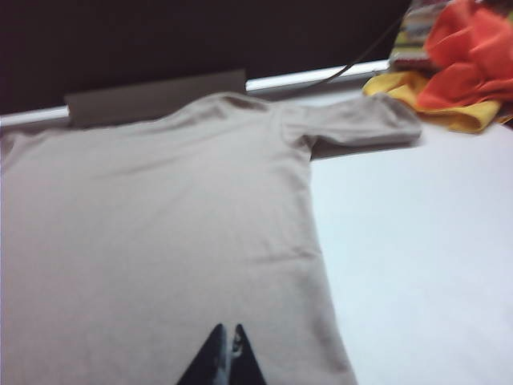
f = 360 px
The T-shirt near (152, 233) is positioned to the gripper's left.
The range from the camera to the T-shirt is 40.8 centimeters.
